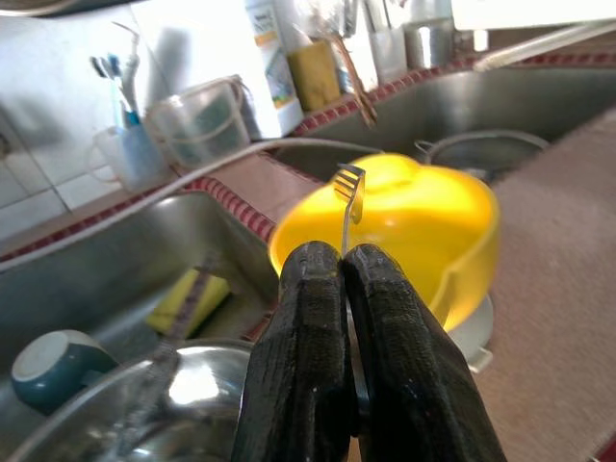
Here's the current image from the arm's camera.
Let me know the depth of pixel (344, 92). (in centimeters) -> 66.1
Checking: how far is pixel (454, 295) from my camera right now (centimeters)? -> 14.9
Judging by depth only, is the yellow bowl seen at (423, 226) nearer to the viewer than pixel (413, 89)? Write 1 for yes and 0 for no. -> 1
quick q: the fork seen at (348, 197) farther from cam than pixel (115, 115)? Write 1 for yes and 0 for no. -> 0
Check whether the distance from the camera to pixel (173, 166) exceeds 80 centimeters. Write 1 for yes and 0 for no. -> 0
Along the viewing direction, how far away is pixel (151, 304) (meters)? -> 0.530
